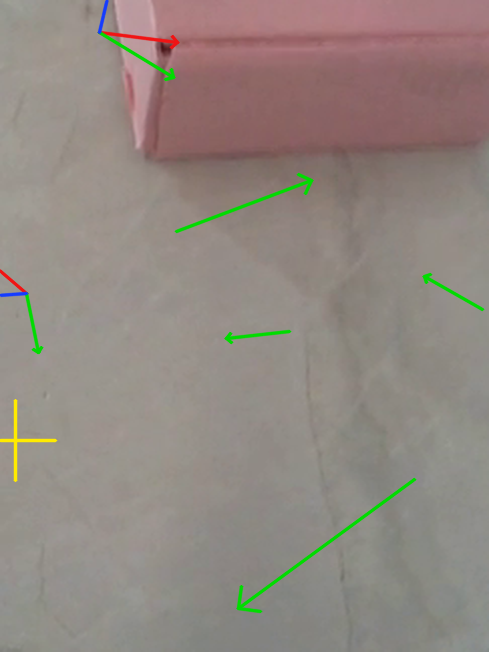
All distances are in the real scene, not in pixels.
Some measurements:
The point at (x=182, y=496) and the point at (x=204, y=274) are six centimetres apart.
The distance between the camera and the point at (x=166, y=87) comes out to twenty centimetres.
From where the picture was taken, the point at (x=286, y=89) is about twenty-one centimetres away.
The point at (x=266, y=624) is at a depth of eighteen centimetres.
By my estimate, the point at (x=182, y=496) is nineteen centimetres from the camera.
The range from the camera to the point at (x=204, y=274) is twenty-two centimetres.
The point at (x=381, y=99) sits twenty-two centimetres from the camera.
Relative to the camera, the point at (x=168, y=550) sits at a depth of nineteen centimetres.
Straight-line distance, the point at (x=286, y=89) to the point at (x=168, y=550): twelve centimetres.
